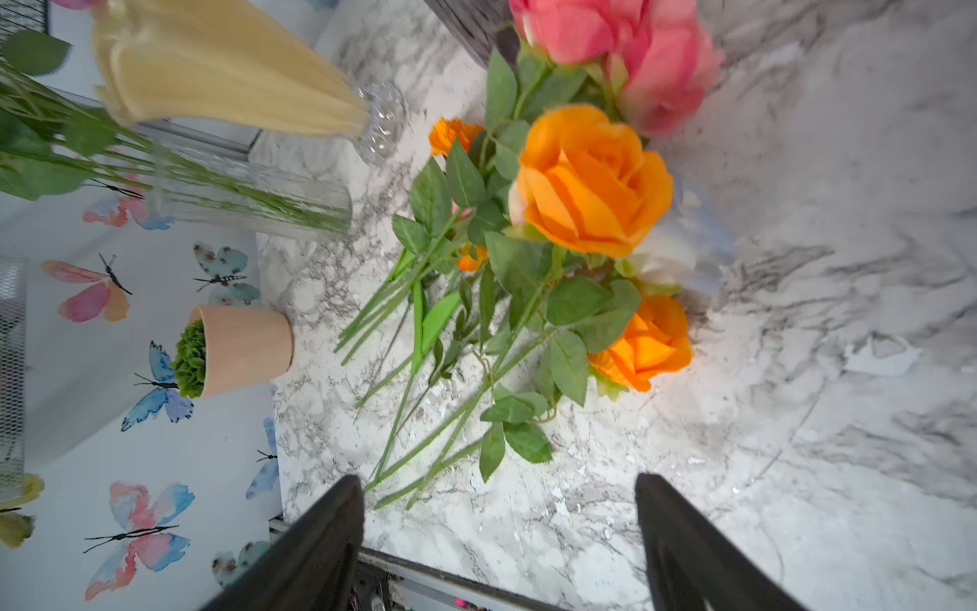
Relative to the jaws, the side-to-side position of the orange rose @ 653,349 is 0.088 m right.
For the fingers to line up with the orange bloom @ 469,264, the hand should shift 0.021 m left.
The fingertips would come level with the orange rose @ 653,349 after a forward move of 0.097 m.
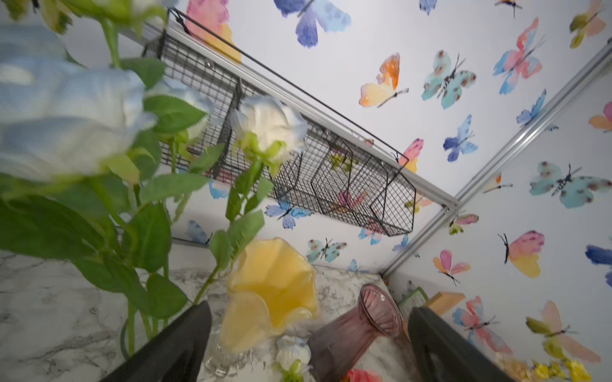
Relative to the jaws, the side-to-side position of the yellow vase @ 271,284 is 0.063 m left.
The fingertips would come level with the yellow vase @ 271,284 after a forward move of 0.193 m.
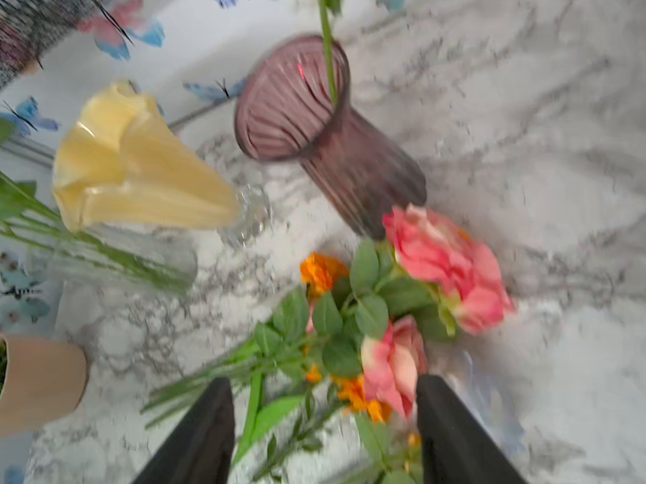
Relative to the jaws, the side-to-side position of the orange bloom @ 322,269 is 0.004 m right.
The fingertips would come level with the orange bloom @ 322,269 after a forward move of 0.254 m.
